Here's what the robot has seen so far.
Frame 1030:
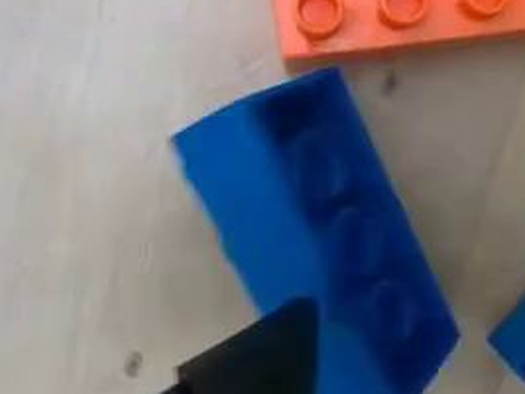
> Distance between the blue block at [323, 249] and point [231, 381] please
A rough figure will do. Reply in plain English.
Straight line: 36mm.
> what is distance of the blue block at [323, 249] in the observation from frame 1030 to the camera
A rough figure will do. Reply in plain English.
Maybe 107mm.
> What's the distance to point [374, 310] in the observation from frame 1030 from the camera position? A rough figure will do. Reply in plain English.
Somewhere near 111mm.
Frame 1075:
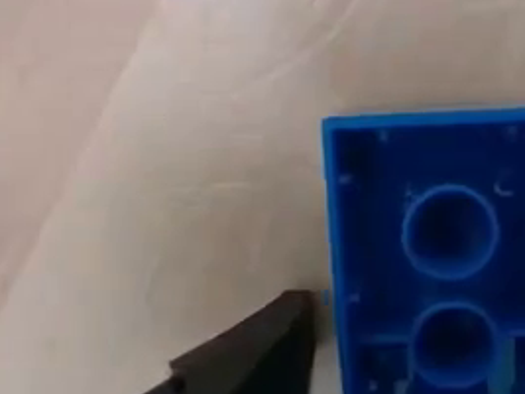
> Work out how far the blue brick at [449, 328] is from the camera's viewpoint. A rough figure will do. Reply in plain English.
Roughly 92mm from the viewpoint.
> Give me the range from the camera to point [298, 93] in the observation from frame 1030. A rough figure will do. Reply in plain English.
The depth is 113mm.
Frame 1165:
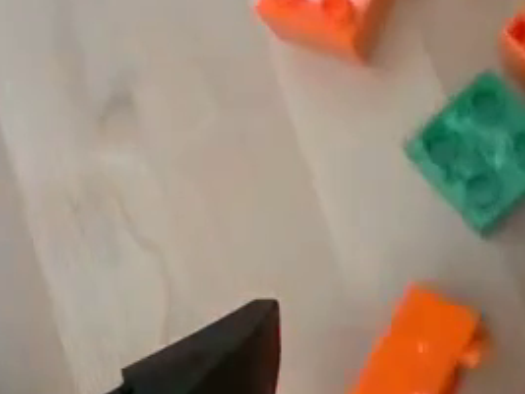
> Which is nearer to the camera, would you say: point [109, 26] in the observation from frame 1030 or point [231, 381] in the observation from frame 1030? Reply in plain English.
Point [231, 381] in the observation from frame 1030 sits closer.
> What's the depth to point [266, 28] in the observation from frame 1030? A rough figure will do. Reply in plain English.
It's 139mm away.
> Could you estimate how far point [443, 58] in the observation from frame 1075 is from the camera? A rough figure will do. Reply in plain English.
It's 93mm away.
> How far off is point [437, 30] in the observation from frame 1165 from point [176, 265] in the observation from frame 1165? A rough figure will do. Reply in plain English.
The distance is about 108mm.
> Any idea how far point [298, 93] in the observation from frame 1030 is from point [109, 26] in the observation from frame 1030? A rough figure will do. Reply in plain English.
Roughly 49mm.
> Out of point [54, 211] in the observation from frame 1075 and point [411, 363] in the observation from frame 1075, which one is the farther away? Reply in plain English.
Probably point [54, 211] in the observation from frame 1075.
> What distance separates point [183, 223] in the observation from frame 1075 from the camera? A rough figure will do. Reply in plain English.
Looks like 107mm.
